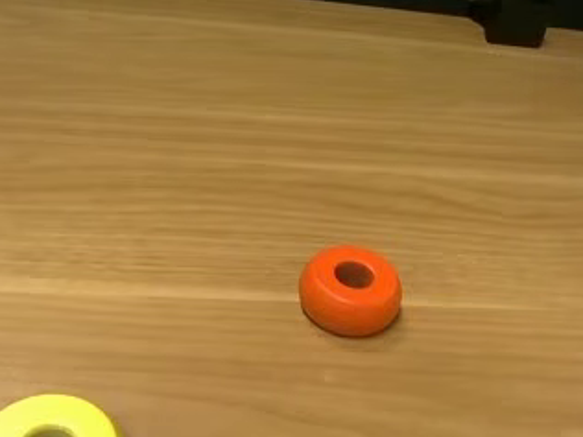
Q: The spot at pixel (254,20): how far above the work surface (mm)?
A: 0 mm.
